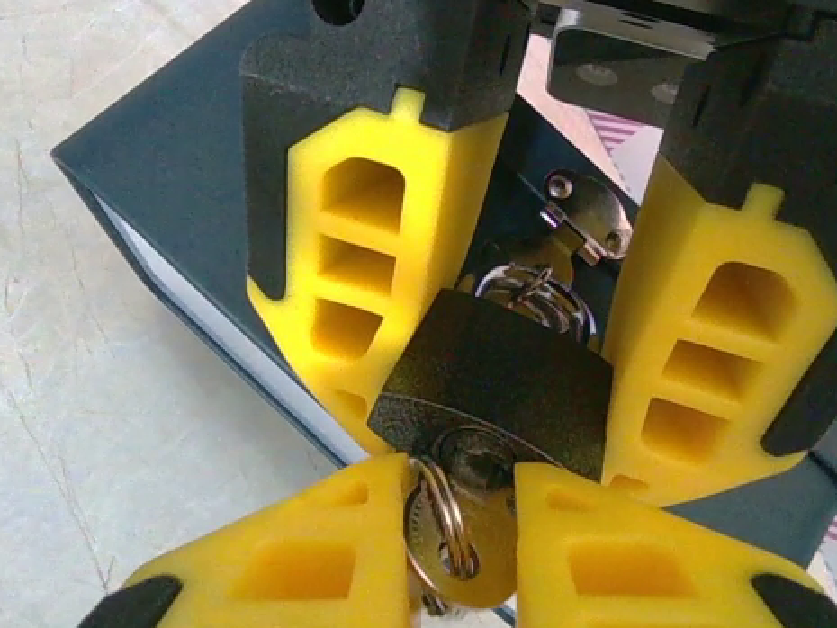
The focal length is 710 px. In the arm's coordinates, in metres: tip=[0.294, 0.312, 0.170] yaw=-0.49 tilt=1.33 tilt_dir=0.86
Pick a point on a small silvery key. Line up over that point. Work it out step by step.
Small silvery key: pixel (470, 549)
Where the gripper would land: (463, 502)
Gap right in the picture ≈ 0.000 m
Gap up in the picture ≈ -0.007 m
Picture right, in the arm's axes = (cos(yaw), sin(yaw)) = (cos(-0.49), sin(-0.49)) = (0.882, -0.471)
Picture up, in the arm's axes = (-sin(yaw), cos(yaw)) = (0.471, 0.882)
Move = gap right · picture right + gap up · picture up = 0.000 · (0.882, -0.471) + (-0.007) · (0.471, 0.882) = (-0.003, -0.006) m
Goal = tip + move = (0.294, 0.312) + (-0.003, -0.006) = (0.291, 0.306) m
Length of the move = √((-0.003)² + (-0.006)²) = 0.007 m
Lined up before moving (within 0.02 m)? 0.007 < 0.02, so yes
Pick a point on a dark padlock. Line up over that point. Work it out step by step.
Dark padlock: pixel (497, 369)
Where the gripper would land: (463, 502)
Gap right in the picture ≈ -0.003 m
Gap up in the picture ≈ 0.014 m
Picture right, in the arm's axes = (cos(yaw), sin(yaw)) = (cos(-0.49), sin(-0.49)) = (0.882, -0.471)
Picture up, in the arm's axes = (-sin(yaw), cos(yaw)) = (0.471, 0.882)
Move = gap right · picture right + gap up · picture up = -0.003 · (0.882, -0.471) + 0.014 · (0.471, 0.882) = (0.004, 0.014) m
Goal = tip + move = (0.294, 0.312) + (0.004, 0.014) = (0.298, 0.326) m
Length of the move = √(0.004² + 0.014²) = 0.015 m
Lined up before moving (within 0.02 m)? 0.015 < 0.02, so yes
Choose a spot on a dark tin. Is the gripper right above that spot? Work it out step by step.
Dark tin: pixel (182, 189)
Where the gripper would land: (463, 502)
Gap right in the picture ≈ -0.041 m
Gap up in the picture ≈ 0.061 m
Picture right, in the arm's axes = (cos(yaw), sin(yaw)) = (cos(-0.49), sin(-0.49)) = (0.882, -0.471)
Picture up, in the arm's axes = (-sin(yaw), cos(yaw)) = (0.471, 0.882)
Move = gap right · picture right + gap up · picture up = -0.041 · (0.882, -0.471) + 0.061 · (0.471, 0.882) = (-0.007, 0.073) m
Goal = tip + move = (0.294, 0.312) + (-0.007, 0.073) = (0.287, 0.385) m
Length of the move = √((-0.007)² + 0.073²) = 0.073 m
Lined up (within 0.02 m)? 0.073 ≥ 0.02, so no
